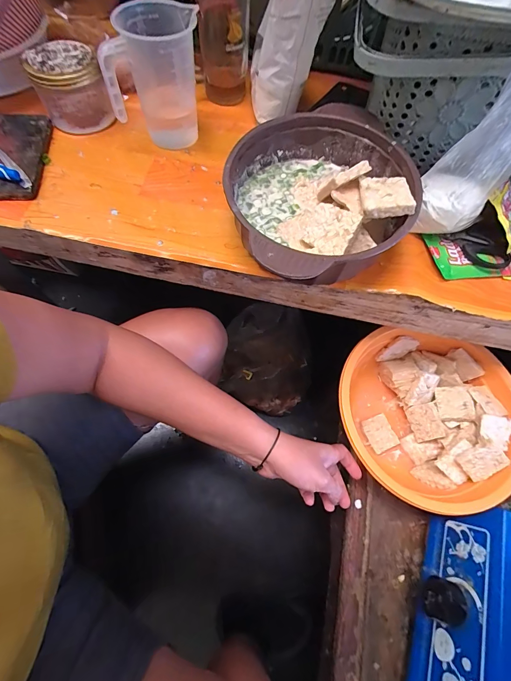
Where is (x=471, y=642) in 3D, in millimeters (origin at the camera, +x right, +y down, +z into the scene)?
(248, 347, 363)

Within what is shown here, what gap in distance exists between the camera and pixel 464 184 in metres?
0.33

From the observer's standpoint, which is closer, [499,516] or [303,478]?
[303,478]

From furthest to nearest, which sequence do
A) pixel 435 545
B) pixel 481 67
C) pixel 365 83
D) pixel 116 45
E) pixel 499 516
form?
pixel 365 83 → pixel 435 545 → pixel 499 516 → pixel 116 45 → pixel 481 67

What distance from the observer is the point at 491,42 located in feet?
0.96

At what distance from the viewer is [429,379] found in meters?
0.51

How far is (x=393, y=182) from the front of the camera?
1.100 feet

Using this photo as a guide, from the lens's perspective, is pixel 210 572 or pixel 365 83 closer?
pixel 365 83

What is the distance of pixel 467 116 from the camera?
35.5 cm

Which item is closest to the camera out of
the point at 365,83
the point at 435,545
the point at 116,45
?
the point at 116,45

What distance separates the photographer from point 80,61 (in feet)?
1.39

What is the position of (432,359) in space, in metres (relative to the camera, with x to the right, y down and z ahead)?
(0.298, 0.033, 0.532)

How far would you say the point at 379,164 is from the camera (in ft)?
1.26

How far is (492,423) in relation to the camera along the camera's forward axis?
446 millimetres

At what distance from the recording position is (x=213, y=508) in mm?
855

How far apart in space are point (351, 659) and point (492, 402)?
0.41 m

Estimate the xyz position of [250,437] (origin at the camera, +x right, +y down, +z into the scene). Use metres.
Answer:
(-0.005, 0.109, 0.353)

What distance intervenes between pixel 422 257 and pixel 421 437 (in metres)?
0.29

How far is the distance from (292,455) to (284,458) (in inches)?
0.40

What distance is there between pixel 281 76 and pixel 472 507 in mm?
608

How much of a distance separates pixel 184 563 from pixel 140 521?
161 millimetres

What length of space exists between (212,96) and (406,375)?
1.817 ft

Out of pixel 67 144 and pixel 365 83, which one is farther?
pixel 365 83
